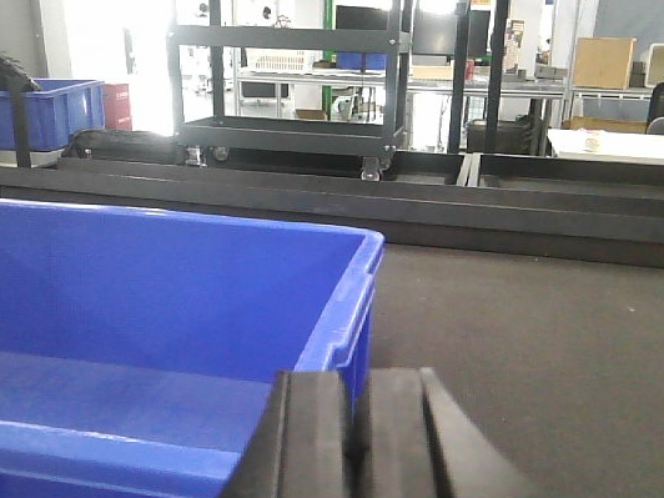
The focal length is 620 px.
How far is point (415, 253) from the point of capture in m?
1.05

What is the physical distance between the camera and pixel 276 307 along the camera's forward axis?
1.965ft

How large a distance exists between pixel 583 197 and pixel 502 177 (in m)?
0.64

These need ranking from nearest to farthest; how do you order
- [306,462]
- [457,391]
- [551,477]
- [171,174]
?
[306,462]
[551,477]
[457,391]
[171,174]

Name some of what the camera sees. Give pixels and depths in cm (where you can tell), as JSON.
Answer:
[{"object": "bin", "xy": [110, 327], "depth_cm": 64.5}, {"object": "black wheeled rack", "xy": [297, 78]}]

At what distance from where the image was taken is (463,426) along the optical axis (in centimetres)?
9.5

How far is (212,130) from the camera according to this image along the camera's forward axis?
187.9cm

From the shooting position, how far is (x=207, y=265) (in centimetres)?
60.4

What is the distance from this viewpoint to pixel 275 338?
0.61 m

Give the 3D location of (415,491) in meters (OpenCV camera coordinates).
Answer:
(0.011, 0.032, 0.082)

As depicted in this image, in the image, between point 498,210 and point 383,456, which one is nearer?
point 383,456

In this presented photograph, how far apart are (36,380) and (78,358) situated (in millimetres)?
46

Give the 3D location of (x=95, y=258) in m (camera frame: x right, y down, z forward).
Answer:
(-0.238, 0.010, 0.629)

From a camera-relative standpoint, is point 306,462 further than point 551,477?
No

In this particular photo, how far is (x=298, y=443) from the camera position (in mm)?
90

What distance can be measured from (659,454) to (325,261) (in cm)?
34.1

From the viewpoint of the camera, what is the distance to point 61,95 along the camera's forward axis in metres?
1.72

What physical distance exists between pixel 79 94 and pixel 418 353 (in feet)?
4.94
